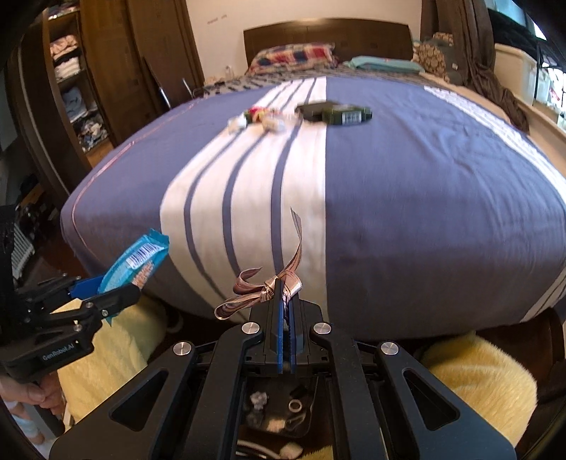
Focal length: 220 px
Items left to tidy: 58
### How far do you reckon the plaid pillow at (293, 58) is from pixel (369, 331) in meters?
1.663

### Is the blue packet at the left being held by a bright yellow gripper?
No, the gripper by the blue packet is black.

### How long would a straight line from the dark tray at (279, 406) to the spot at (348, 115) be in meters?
0.631

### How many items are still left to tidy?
58 items

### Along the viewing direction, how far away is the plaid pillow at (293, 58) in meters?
1.194

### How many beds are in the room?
There is one bed.

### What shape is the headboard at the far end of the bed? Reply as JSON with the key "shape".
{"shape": "wide rectangle with a gently curved top"}

